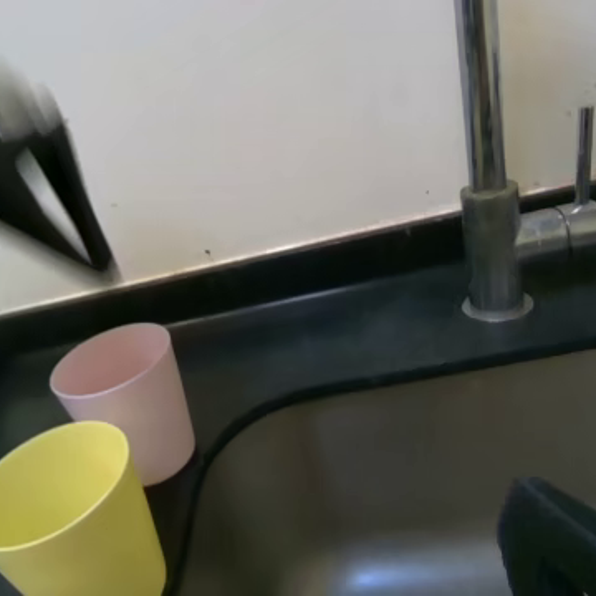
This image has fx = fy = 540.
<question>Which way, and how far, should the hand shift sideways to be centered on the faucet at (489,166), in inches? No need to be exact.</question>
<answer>Something like 6 in to the right.</answer>
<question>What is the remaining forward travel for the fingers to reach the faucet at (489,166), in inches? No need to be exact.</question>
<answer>That'd be 12 in.</answer>
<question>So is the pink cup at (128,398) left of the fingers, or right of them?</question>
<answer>Going by the photo, left.</answer>
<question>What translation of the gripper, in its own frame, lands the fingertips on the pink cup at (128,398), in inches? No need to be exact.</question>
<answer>Shift 3 in to the left, 5 in down and 7 in forward.</answer>
